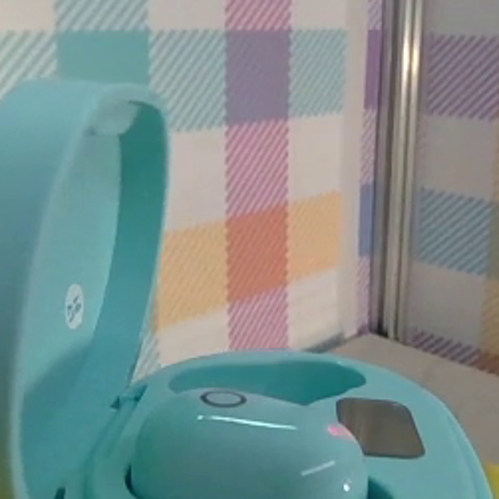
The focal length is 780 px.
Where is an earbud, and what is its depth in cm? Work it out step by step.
Position in the image: (269, 464)
Endpoints: (141, 432), (367, 493)
Size in pixels = √((367 - 141)² + (493 - 432)²) = 234 px
Physical size ≈ 2.0 cm
Depth = focal length × physical size / size in pixels = 780 × 2.0 / 234 = 6.7 cm
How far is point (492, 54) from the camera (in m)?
0.830
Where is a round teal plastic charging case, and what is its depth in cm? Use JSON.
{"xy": [20, 334], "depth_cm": 5.2}
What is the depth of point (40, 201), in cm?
5.5
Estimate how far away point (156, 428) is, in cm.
6.7
